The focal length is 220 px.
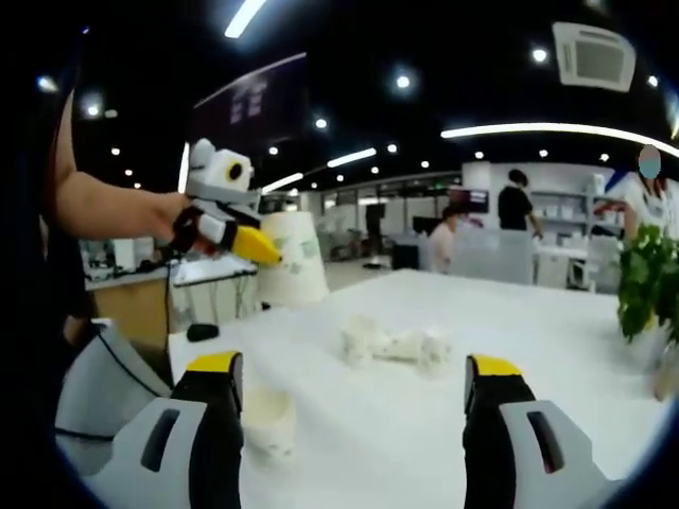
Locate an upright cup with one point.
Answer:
[267, 421]

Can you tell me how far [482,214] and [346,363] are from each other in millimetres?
3053

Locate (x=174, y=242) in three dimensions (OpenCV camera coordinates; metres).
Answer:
(-0.238, -0.021, 0.235)

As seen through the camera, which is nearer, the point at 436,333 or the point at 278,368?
the point at 436,333

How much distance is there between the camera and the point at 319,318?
25.39 inches

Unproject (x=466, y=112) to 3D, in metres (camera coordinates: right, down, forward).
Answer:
(1.802, -2.265, 2.634)

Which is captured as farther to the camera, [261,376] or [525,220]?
[525,220]

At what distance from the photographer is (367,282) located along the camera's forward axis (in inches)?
41.32

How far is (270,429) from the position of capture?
15.7 cm

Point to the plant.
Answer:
(648, 279)

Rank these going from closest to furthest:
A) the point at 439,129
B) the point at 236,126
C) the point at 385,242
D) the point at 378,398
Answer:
the point at 378,398
the point at 236,126
the point at 439,129
the point at 385,242

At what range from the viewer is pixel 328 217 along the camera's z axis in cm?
531.9

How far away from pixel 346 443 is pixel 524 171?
545.8cm

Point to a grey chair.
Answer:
(101, 381)

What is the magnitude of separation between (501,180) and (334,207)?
3.996m

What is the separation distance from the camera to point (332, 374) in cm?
38.0

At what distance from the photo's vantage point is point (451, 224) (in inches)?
89.48

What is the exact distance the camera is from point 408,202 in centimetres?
508.9

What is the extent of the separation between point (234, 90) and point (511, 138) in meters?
5.116

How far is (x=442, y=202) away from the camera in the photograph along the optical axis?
4944 mm
